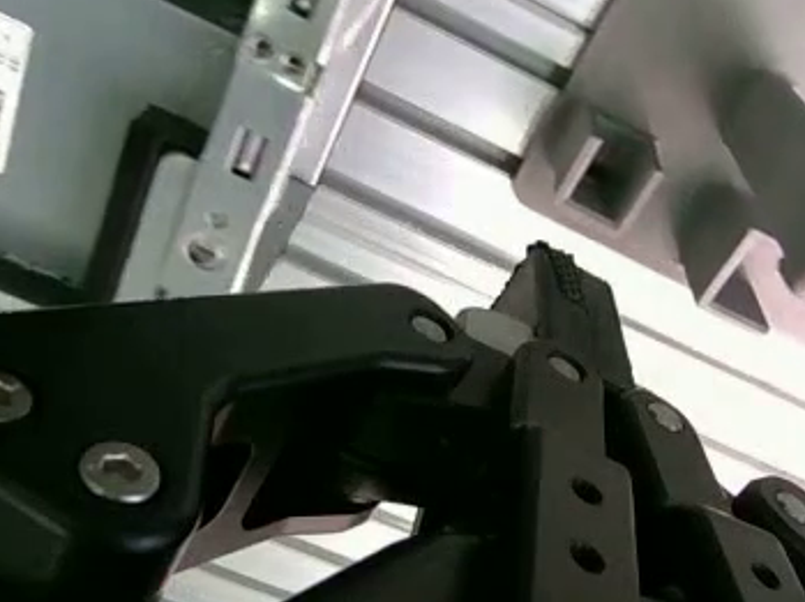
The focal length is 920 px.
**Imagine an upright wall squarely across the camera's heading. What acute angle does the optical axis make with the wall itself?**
31°.

